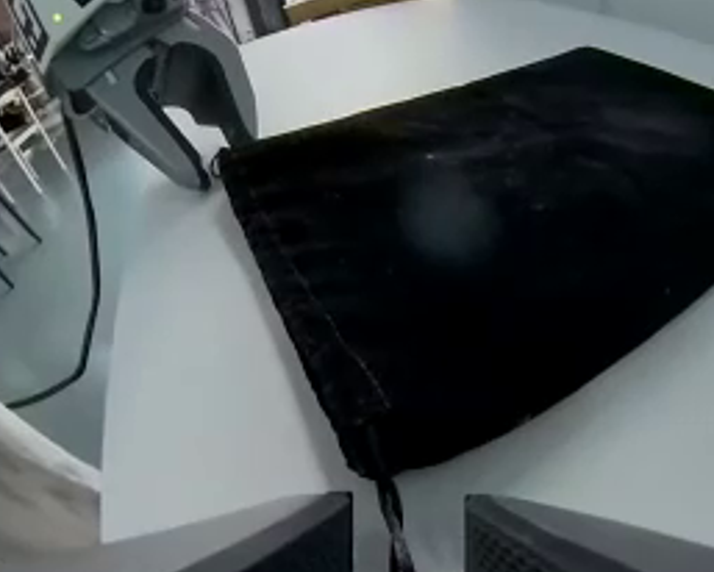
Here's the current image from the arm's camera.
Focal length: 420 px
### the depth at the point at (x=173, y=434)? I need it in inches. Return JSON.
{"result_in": 5.9}

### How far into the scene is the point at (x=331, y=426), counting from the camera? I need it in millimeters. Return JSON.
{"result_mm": 131}

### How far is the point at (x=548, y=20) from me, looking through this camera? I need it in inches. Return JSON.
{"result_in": 18.6}

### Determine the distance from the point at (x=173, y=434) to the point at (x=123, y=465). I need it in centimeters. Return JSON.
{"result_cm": 2.4}

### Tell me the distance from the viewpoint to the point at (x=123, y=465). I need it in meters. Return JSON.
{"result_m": 0.145}

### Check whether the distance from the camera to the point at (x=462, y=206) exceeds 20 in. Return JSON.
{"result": false}

